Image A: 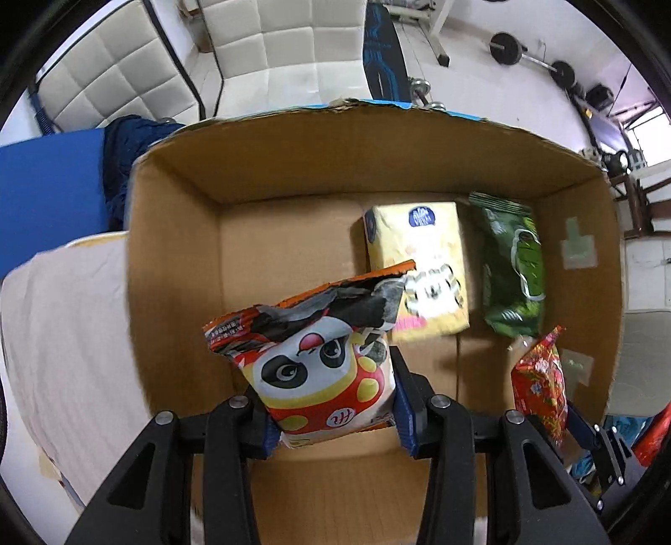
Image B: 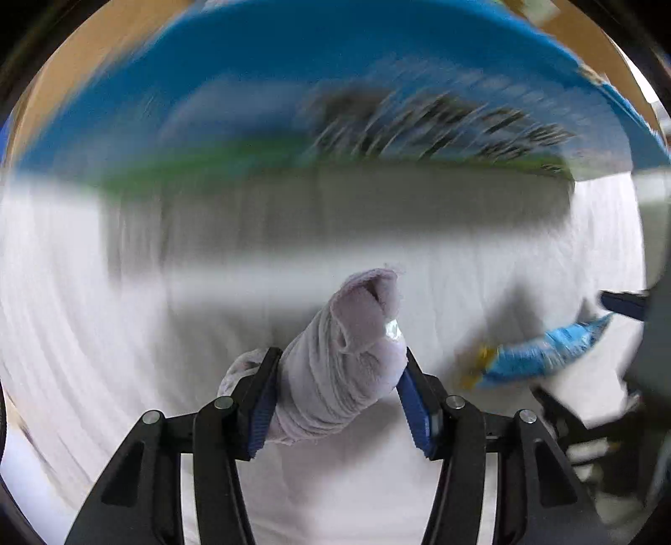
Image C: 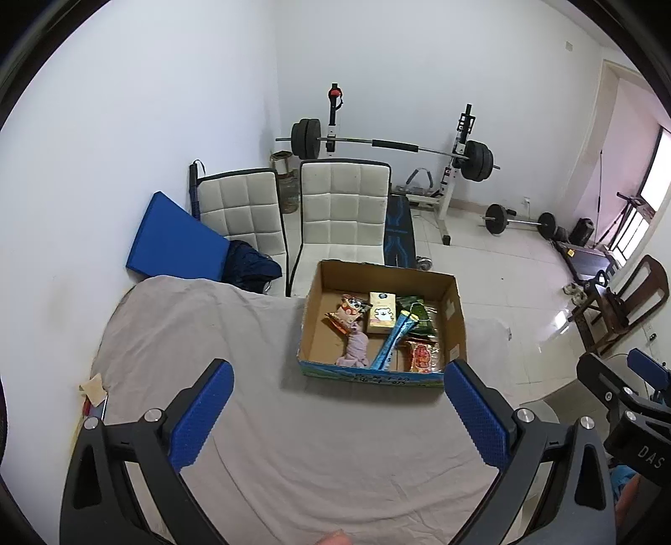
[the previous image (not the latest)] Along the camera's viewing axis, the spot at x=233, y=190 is 14.0 centimetres out.
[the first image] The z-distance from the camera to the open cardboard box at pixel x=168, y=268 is 12.3 centimetres.
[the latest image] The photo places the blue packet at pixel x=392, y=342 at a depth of 53.1 centimetres.
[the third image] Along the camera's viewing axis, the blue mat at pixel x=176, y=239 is 78.5 centimetres out.
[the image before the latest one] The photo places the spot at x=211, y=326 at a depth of 14.4 centimetres.
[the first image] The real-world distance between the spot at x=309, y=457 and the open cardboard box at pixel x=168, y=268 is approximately 19.8 centimetres.
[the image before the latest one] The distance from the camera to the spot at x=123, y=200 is 13.4 centimetres.
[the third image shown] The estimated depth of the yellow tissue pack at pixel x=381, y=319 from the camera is 56.2 centimetres.
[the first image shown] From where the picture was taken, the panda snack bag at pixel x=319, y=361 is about 7.7 centimetres away.
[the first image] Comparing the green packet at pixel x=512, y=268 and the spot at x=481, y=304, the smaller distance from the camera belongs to the green packet at pixel x=512, y=268.
